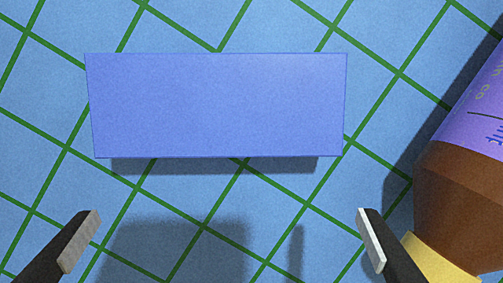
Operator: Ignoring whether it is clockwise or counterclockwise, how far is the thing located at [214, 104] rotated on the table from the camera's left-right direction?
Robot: 0 degrees
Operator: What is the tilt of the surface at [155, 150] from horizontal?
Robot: 0 degrees
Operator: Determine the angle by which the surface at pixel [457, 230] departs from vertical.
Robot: 36 degrees
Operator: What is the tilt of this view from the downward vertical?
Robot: 10 degrees
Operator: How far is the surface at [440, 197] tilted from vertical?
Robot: 15 degrees
